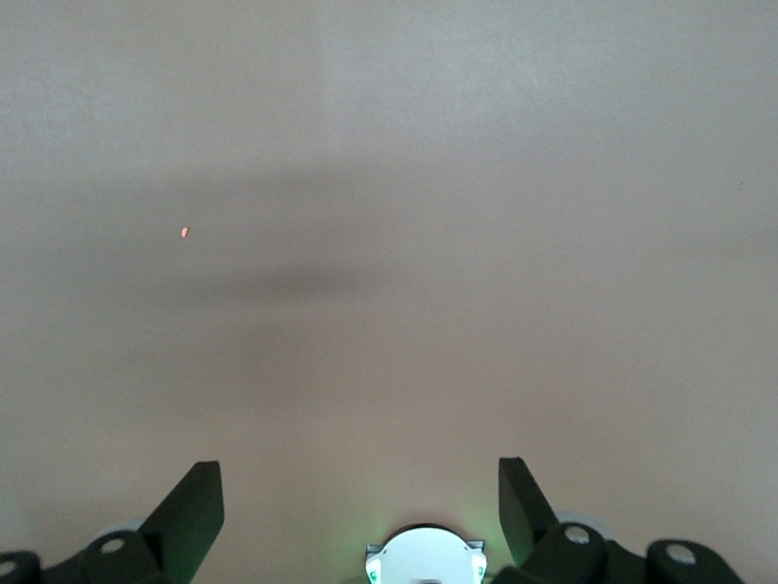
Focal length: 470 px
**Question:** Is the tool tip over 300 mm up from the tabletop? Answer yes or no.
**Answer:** Yes.

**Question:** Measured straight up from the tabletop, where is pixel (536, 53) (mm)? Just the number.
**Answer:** 0

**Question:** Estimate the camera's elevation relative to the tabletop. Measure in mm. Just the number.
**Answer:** 547

